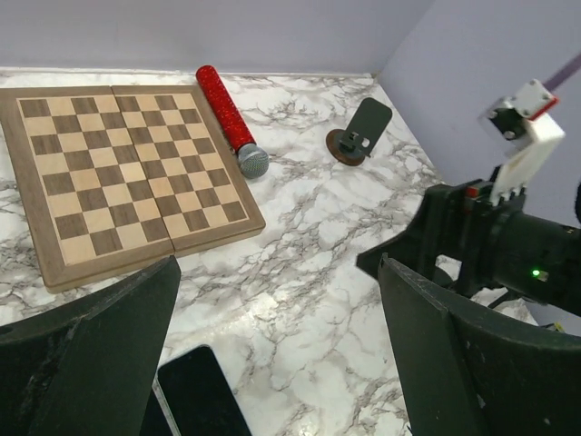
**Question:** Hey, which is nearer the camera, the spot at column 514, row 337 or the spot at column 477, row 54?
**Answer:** The spot at column 514, row 337

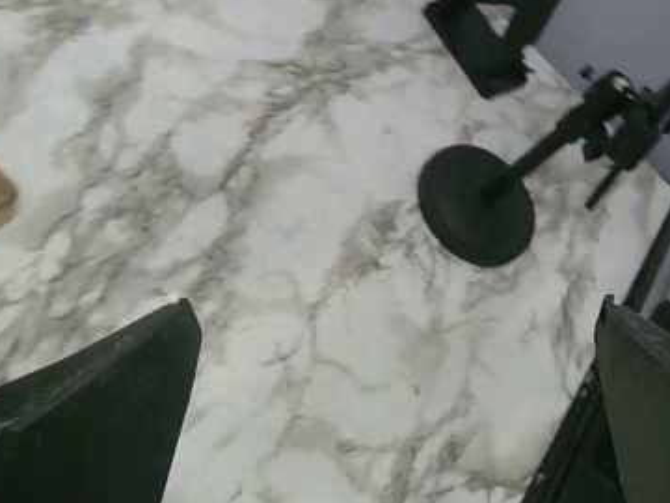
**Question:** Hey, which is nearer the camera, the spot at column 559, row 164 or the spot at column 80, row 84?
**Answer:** The spot at column 80, row 84

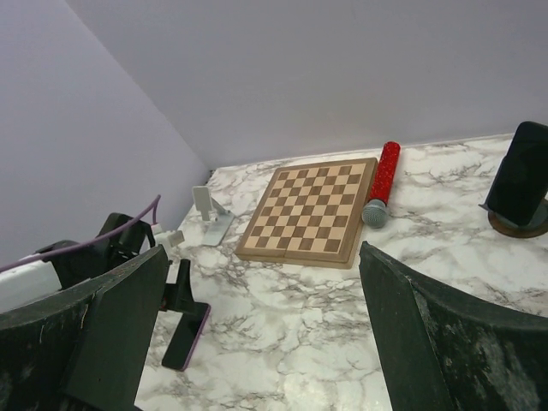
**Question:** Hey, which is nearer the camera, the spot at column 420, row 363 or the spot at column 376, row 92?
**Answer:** The spot at column 420, row 363

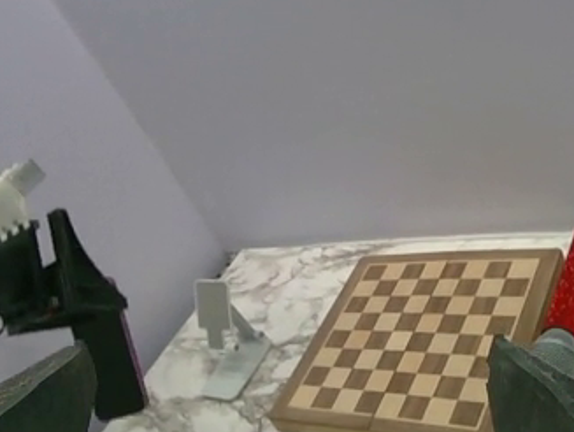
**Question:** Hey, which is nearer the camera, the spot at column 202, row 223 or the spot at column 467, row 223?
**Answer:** The spot at column 467, row 223

